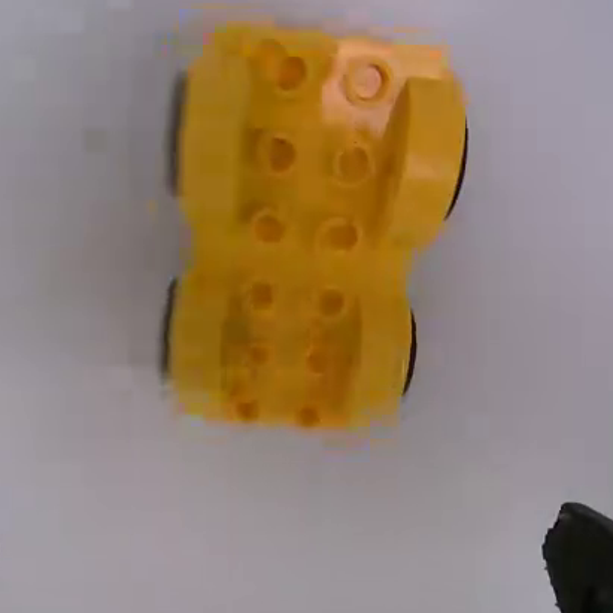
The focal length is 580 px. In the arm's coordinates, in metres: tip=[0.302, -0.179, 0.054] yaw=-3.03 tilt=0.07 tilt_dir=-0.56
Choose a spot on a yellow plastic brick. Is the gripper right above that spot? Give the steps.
Yellow plastic brick: at (321, 140)
Going straight down, the gripper lands at: (278, 368)
Offset right in the picture: about 0.009 m
Offset up in the picture: about 0.055 m
Picture right, in the arm's axes = (cos(yaw), sin(yaw)) = (cos(-3.03), sin(-3.03)) = (-0.994, -0.111)
Picture up, in the arm's axes = (-sin(yaw), cos(yaw)) = (0.111, -0.994)
Move = offset right * picture right + offset up * picture up = 0.009 * (-0.994, -0.111) + 0.055 * (0.111, -0.994) = (-0.003, -0.056) m
Goal = tip + move = (0.302, -0.179) + (-0.003, -0.056) = (0.299, -0.235) m
Length of the move = sqrt((-0.003)^2 + (-0.056)^2) = 0.056 m
Lined up (within 0.02 m)? 0.056 >= 0.02, so no
